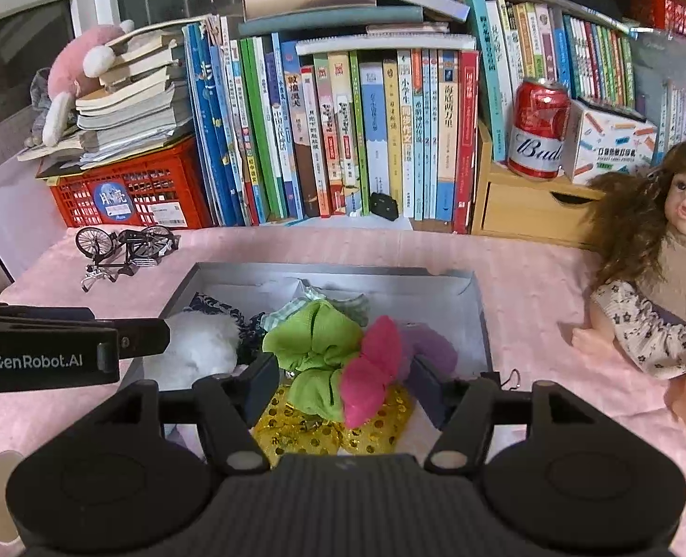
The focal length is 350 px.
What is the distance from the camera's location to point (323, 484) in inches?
1.97

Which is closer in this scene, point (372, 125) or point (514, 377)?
point (514, 377)

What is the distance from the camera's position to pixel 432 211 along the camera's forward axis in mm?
469

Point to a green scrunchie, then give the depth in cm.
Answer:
[315, 343], 22.0 cm

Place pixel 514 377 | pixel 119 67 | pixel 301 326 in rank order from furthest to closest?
pixel 119 67 > pixel 514 377 > pixel 301 326

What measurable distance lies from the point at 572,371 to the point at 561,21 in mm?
400

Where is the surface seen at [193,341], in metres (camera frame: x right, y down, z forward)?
(-0.111, 0.047, 0.242)

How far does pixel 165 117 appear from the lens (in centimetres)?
36.9

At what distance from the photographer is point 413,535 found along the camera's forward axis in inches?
1.52

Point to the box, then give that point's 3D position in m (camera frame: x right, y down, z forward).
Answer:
[329,270], at (-0.014, -0.008, 0.357)

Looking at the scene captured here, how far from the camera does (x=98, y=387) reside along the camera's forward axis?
0.939ft

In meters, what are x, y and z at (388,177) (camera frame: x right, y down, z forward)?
(0.061, -0.136, 0.457)

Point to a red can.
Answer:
(538, 127)

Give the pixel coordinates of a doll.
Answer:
[658, 305]

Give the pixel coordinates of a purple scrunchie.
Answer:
(430, 348)

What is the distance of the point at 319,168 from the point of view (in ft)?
1.467

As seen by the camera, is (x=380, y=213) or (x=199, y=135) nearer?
(x=199, y=135)

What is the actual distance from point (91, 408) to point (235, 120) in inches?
14.66

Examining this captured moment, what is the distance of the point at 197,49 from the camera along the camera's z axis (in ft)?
1.082

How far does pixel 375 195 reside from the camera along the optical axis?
47.6cm

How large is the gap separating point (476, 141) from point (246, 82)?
287 mm

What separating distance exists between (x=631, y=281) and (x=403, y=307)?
24.8cm
